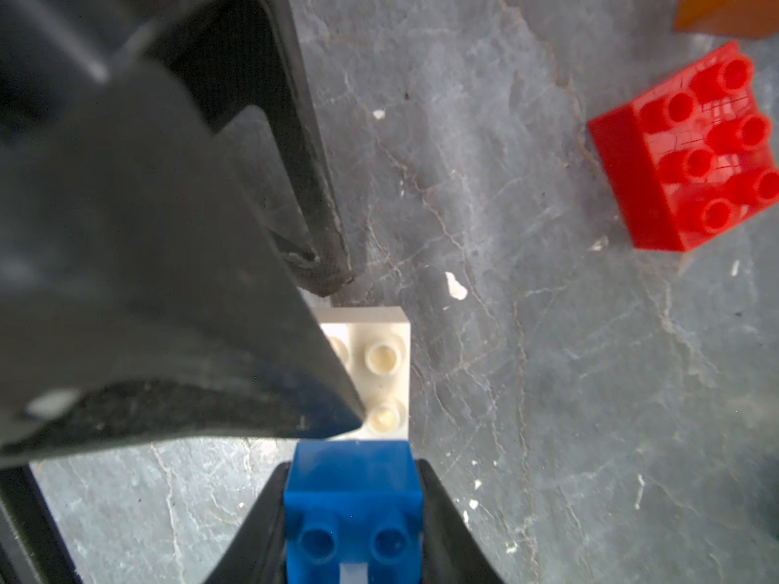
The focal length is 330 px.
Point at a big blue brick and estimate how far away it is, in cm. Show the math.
Pixel: (355, 485)
Edges: (285, 512), (421, 512)
Apparent size = 421 - 285 = 136 px
True size ≈ 3.1 cm
Distance = focal length * true size / apparent size = 330 * 3.1 / 136 = 7.5 cm
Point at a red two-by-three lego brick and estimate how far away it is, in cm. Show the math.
Pixel: (682, 144)
Edges: (656, 86), (732, 225)
Apparent size = sqrt((732 - 656)^2 + (225 - 86)^2) = 158 px
True size ≈ 4.5 cm
Distance = focal length * true size / apparent size = 330 * 4.5 / 158 = 9.4 cm
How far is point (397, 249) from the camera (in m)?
0.122
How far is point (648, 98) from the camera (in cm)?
9.7
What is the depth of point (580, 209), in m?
0.119
